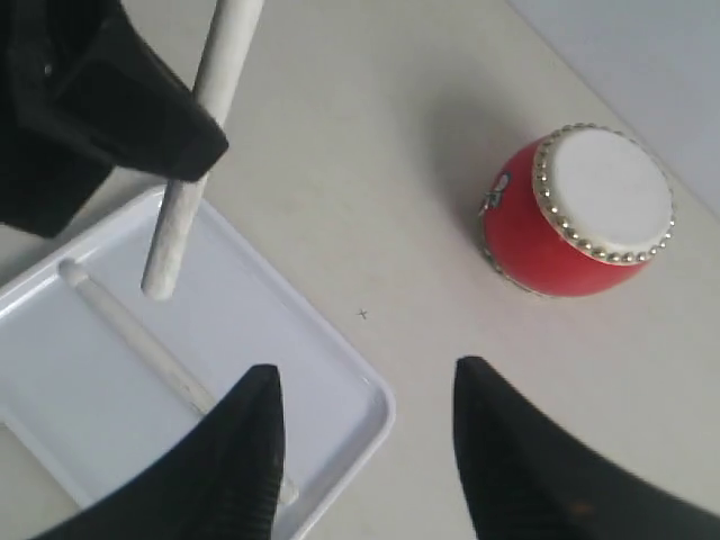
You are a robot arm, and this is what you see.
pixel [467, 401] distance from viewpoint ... 4 inches.
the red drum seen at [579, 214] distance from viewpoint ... 16 inches.
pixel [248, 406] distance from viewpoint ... 4 inches.
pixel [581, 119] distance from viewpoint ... 23 inches.
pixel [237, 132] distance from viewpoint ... 19 inches.
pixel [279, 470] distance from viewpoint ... 4 inches.
